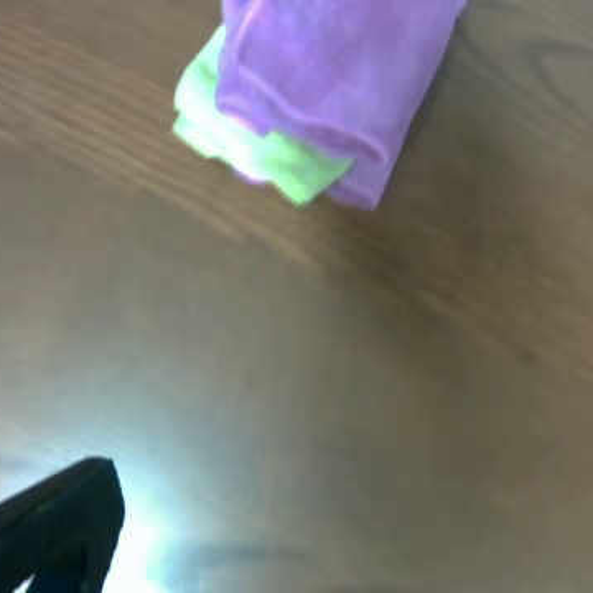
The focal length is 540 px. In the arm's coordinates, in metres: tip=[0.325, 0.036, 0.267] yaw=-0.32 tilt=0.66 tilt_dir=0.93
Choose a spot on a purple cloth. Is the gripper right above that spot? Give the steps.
Purple cloth: at (330, 60)
Where the gripper would land: (260, 411)
Offset right in the picture: about 0.027 m
Offset up in the picture: about 0.206 m
Picture right, in the arm's axes = (cos(yaw), sin(yaw)) = (cos(-0.32), sin(-0.32)) = (0.949, -0.315)
Picture up, in the arm's axes = (-sin(yaw), cos(yaw)) = (0.315, 0.949)
Move = offset right * picture right + offset up * picture up = 0.027 * (0.949, -0.315) + 0.206 * (0.315, 0.949) = (0.091, 0.187) m
Goal = tip + move = (0.325, 0.036) + (0.091, 0.187) = (0.416, 0.223) m
Length of the move = sqrt(0.091^2 + 0.187^2) = 0.208 m
Lined up (within 0.02 m)? 0.208 >= 0.02, so no
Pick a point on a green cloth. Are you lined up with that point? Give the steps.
Green cloth: at (275, 158)
Where the gripper would land: (260, 411)
Offset right in the picture: about 0.000 m
Offset up in the picture: about 0.159 m
Picture right, in the arm's axes = (cos(yaw), sin(yaw)) = (cos(-0.32), sin(-0.32)) = (0.949, -0.315)
Picture up, in the arm's axes = (-sin(yaw), cos(yaw)) = (0.315, 0.949)
Move = offset right * picture right + offset up * picture up = 0.000 * (0.949, -0.315) + 0.159 * (0.315, 0.949) = (0.050, 0.151) m
Goal = tip + move = (0.325, 0.036) + (0.050, 0.151) = (0.375, 0.187) m
Length of the move = sqrt(0.050^2 + 0.151^2) = 0.159 m
Lined up (within 0.02 m)? 0.159 >= 0.02, so no
